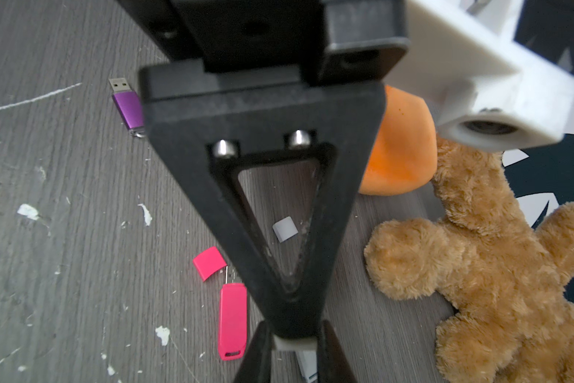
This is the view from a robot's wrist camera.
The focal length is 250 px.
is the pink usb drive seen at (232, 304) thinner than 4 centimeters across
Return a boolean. true
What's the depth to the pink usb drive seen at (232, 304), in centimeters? about 17 centimeters
